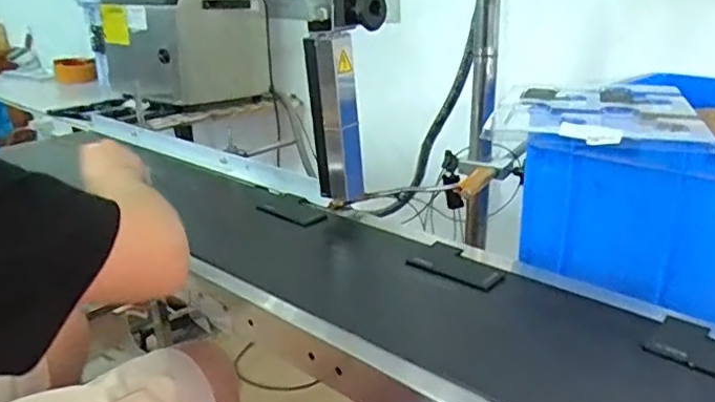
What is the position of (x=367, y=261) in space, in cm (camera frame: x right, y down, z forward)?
(1.5, 8.5, 84.0)

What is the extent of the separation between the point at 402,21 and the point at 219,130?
77.2 cm

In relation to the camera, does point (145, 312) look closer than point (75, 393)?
No

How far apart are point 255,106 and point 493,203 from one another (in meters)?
1.05

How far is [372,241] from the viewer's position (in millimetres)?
832

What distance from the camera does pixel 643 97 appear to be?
845mm

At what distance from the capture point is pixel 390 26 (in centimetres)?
162.0

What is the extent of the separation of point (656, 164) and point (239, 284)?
0.49m

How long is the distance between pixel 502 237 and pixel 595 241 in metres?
0.36

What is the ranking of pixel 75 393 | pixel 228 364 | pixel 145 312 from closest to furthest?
pixel 75 393, pixel 228 364, pixel 145 312

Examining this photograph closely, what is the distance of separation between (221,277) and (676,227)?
0.53 meters

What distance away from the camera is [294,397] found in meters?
1.59

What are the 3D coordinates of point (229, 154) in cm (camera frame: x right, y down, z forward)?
(-22.0, -8.0, 103.9)

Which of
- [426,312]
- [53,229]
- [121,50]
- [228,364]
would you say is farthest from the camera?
[121,50]

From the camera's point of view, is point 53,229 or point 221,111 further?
point 221,111

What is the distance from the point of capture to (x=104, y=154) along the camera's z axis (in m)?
0.79

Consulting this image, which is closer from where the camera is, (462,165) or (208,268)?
(208,268)

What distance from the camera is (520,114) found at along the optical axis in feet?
2.62

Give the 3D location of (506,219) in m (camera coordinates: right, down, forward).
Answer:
(0.283, 0.036, 1.136)

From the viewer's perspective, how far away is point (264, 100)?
2013 mm

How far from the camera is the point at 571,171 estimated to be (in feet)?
2.52

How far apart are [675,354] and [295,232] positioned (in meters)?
0.47

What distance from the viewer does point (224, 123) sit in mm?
2035
